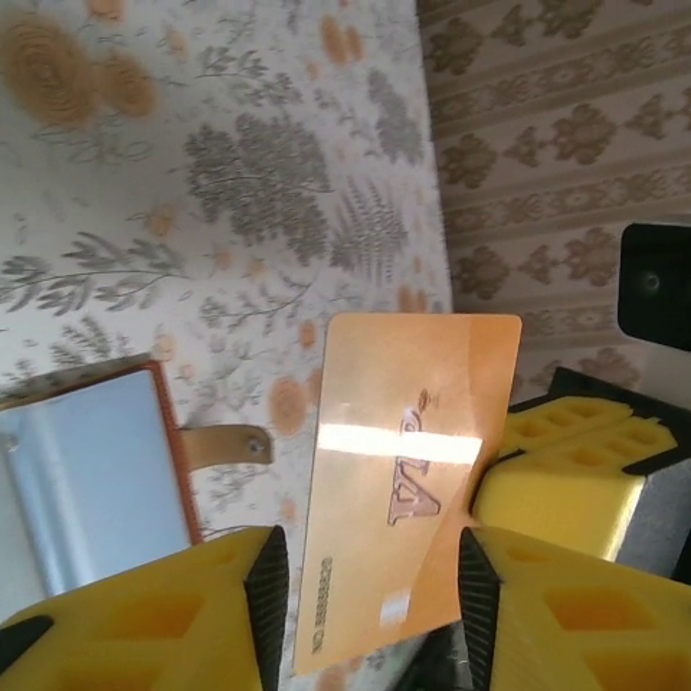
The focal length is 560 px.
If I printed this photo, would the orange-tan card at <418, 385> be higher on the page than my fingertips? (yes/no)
Yes.
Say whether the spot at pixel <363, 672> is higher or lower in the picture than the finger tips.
Lower.
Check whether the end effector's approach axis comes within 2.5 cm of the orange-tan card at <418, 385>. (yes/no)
Yes.
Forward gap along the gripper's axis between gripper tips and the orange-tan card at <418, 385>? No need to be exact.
About 0.04 m.
